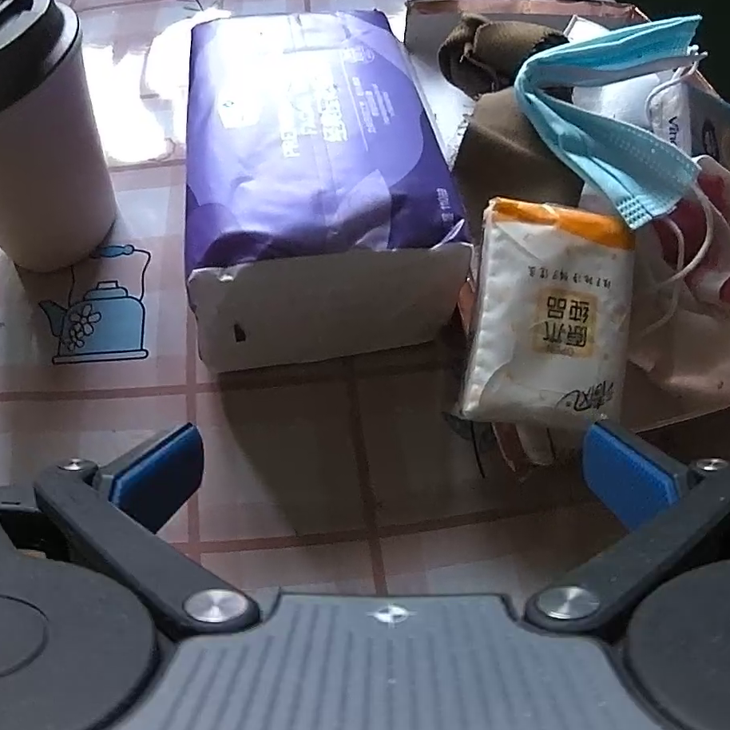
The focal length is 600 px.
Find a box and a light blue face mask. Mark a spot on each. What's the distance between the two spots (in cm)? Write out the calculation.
Box: pixel (324, 217), depth ≈ 18.7 cm
Light blue face mask: pixel (639, 170), depth ≈ 21.1 cm
Difference in the image plane ≈ 11.7 cm
Depth difference = 21.1 - 18.7 = 2.4 cm
Distance = sqrt(difference in the image plane^2 + depth difference^2) = sqrt(11.7^2 + 2.4^2) = 11.9 cm
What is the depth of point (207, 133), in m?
0.21
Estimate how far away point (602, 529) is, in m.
0.21
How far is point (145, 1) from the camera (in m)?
0.40
